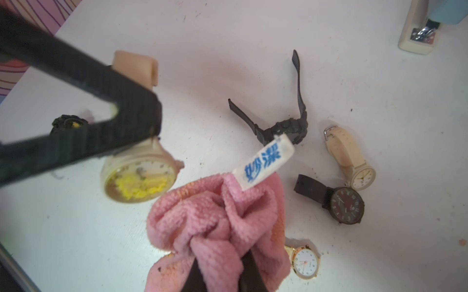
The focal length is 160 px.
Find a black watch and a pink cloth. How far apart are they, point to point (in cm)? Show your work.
Black watch: pixel (340, 200), depth ≈ 19.6 cm
Pink cloth: pixel (210, 221), depth ≈ 7.3 cm
Offset across the image ≈ 14.7 cm
Depth offset = 19.6 − 7.3 = 12.3 cm
Total distance = √(offset across the image² + depth offset²) = √(14.7² + 12.3²) = 19.2 cm
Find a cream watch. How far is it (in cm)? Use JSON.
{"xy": [342, 145], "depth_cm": 19.5}
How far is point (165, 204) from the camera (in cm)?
8.0
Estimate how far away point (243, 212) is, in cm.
8.0
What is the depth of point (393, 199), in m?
0.199
